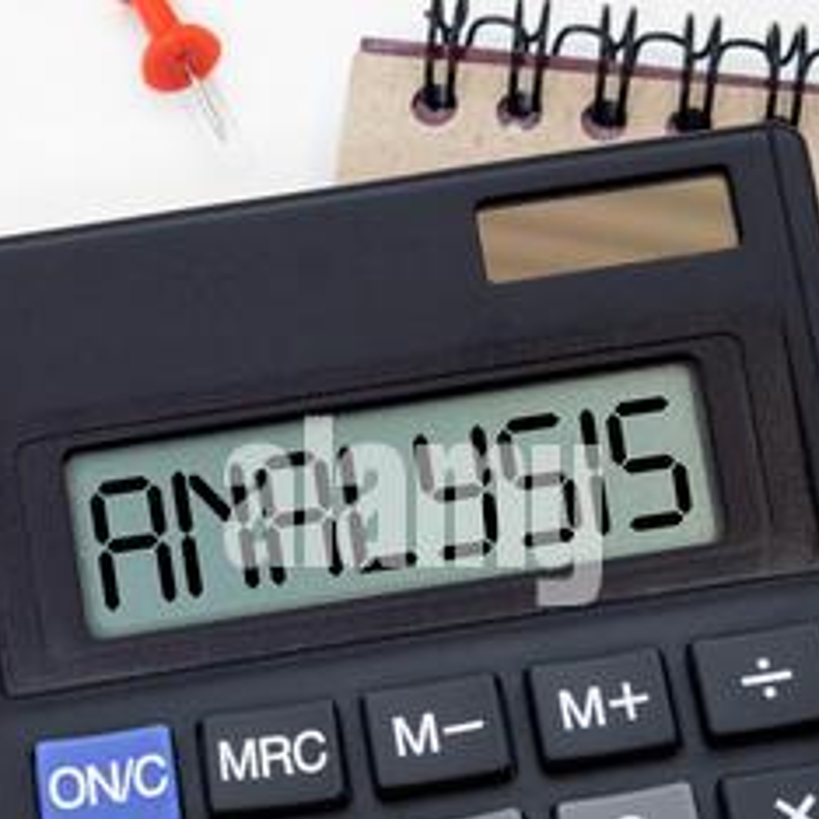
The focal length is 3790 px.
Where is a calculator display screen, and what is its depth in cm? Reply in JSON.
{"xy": [390, 498], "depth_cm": 36.5}
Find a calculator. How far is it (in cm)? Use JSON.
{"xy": [432, 621], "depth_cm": 36.2}
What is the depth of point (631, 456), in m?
0.366
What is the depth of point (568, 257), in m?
0.371
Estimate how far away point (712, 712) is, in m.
0.355
